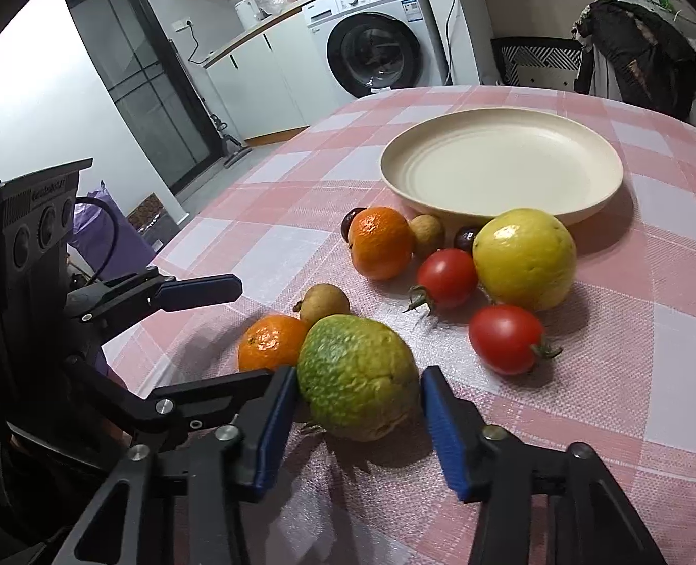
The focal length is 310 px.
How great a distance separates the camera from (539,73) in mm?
1460

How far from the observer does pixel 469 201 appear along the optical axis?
0.21 m

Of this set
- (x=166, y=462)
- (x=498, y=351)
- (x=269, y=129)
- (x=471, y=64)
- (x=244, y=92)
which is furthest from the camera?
(x=269, y=129)

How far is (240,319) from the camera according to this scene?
0.21m

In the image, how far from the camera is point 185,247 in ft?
1.09

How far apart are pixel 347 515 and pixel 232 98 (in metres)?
2.97

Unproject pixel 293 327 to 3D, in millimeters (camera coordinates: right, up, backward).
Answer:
(-24, -20, -136)

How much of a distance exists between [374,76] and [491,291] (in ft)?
5.96

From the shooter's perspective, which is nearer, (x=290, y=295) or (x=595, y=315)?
(x=595, y=315)

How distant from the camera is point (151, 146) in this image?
1.99 metres

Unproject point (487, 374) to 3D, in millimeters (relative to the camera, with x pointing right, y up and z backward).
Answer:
(66, -43, -132)

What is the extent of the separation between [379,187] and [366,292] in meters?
0.12

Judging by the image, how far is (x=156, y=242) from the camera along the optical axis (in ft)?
4.81

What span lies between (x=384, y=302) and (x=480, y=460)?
0.401ft

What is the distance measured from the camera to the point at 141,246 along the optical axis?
125.7cm

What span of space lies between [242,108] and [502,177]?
277.2 cm

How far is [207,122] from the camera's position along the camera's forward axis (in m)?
2.33

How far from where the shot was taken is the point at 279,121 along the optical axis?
2264 mm

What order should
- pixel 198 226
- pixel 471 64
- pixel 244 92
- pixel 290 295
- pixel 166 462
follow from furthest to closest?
pixel 244 92, pixel 471 64, pixel 198 226, pixel 290 295, pixel 166 462

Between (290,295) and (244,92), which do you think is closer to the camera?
(290,295)

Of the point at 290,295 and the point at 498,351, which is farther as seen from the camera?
the point at 290,295

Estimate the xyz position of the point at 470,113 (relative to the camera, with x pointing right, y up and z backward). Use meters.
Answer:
(0.131, 0.186, -0.282)

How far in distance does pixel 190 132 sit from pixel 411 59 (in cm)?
198.6
